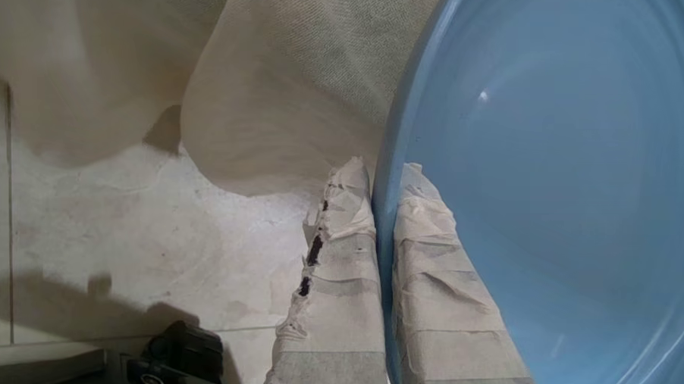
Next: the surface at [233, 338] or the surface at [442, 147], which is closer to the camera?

That's the surface at [442, 147].

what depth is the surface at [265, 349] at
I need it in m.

Estimated at 0.676 m.

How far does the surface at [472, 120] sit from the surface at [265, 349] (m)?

About 0.592 m, straight-line.

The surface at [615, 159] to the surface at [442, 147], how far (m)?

roughly 0.076 m

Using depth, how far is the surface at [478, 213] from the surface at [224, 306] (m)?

It comes to 0.540 m.

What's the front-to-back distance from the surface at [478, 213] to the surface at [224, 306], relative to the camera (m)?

0.480 m farther.

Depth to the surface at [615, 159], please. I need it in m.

The depth is 0.183 m.

